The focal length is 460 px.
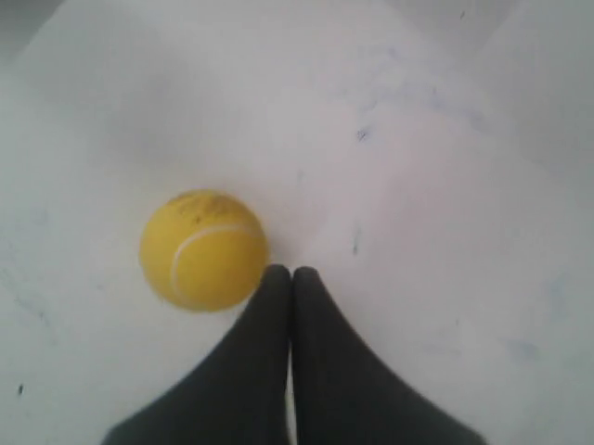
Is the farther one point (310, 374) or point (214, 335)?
point (214, 335)

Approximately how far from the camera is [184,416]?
59mm

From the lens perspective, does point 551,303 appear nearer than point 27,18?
No

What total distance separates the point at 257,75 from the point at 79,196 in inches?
4.44

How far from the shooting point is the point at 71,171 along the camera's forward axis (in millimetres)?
231

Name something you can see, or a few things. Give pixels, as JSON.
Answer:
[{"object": "yellow tennis ball", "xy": [203, 251]}]

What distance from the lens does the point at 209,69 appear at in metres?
0.247

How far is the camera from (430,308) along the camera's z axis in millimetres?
292

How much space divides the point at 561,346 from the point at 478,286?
0.082m

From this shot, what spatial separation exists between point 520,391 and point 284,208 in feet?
0.687

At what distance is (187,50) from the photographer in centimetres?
24.3

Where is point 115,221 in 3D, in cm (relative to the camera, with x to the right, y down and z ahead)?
(-9.3, 0.9, 23.8)

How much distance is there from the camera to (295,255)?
0.870 ft

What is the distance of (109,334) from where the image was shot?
241mm

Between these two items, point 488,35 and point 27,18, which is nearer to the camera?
point 27,18

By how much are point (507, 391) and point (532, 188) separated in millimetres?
138

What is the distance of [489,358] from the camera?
306 millimetres

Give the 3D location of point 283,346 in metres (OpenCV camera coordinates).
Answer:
(-0.002, 0.026, 0.084)
